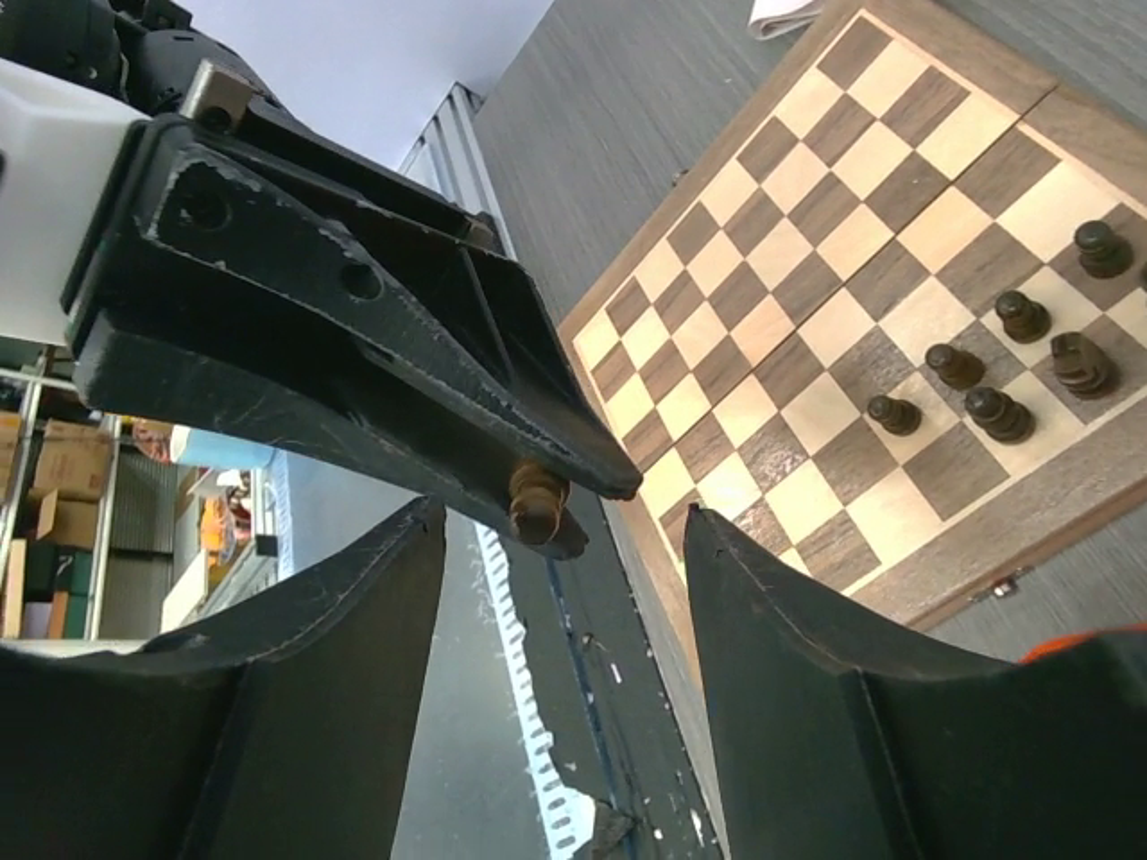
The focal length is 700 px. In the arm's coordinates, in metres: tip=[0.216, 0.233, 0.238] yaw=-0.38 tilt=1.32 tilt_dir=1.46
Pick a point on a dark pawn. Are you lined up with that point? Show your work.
Dark pawn: pixel (1104, 251)
Spot straight below the gripper: (927, 590)
Gap right in the picture ≈ 0.086 m
Gap up in the picture ≈ 0.109 m
Picture right, in the arm's axes = (cos(yaw), sin(yaw)) = (cos(-0.38), sin(-0.38)) = (0.929, -0.371)
Picture up, in the arm's axes = (-sin(yaw), cos(yaw)) = (0.371, 0.929)
Move = gap right × picture right + gap up × picture up = 0.086 × (0.929, -0.371) + 0.109 × (0.371, 0.929) = (0.120, 0.069) m
Goal = tip + move = (0.216, 0.233) + (0.120, 0.069) = (0.336, 0.302) m
Length of the move = √(0.120² + 0.069²) = 0.138 m
Lined up (within 0.02 m)? 0.138 ≥ 0.02, so no
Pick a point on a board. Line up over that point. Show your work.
Board: pixel (909, 174)
Spot straight below the gripper: (927, 590)
Gap right in the picture ≈ 0.023 m, after correcting for the viewing angle (in raw pixels, the point is left of the landing spot)
Gap up in the picture ≈ 0.187 m
Picture right, in the arm's axes = (cos(yaw), sin(yaw)) = (cos(-0.38), sin(-0.38)) = (0.929, -0.371)
Picture up, in the arm's axes = (-sin(yaw), cos(yaw)) = (0.371, 0.929)
Move = gap right × picture right + gap up × picture up = 0.023 × (0.929, -0.371) + 0.187 × (0.371, 0.929) = (0.091, 0.165) m
Goal = tip + move = (0.216, 0.233) + (0.091, 0.165) = (0.307, 0.398) m
Length of the move = √(0.091² + 0.165²) = 0.188 m
Lined up before the move (within 0.02 m)? 0.188 ≥ 0.02, so no
